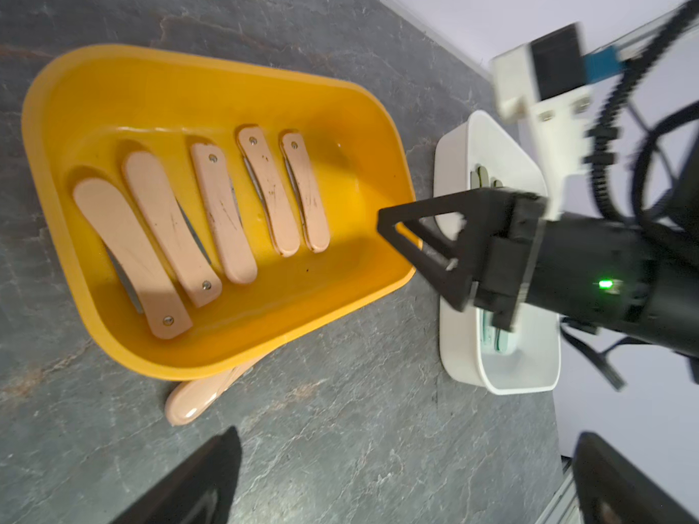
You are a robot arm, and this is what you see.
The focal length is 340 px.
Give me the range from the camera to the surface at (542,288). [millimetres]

160 mm

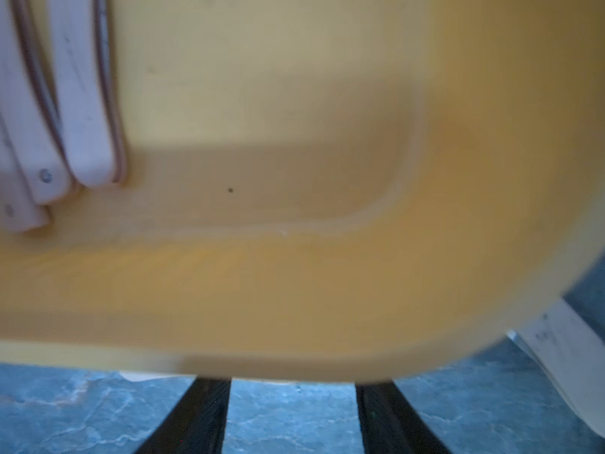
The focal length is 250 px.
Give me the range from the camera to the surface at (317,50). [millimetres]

96 mm

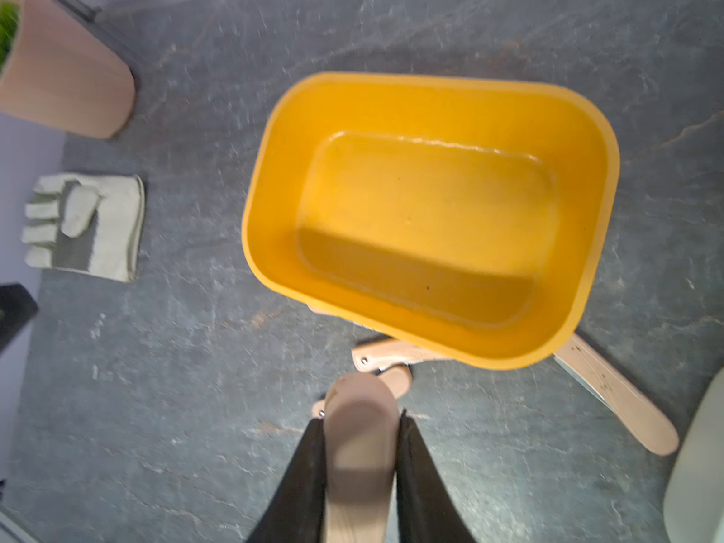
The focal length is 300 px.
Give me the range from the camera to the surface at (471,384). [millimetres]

247 mm

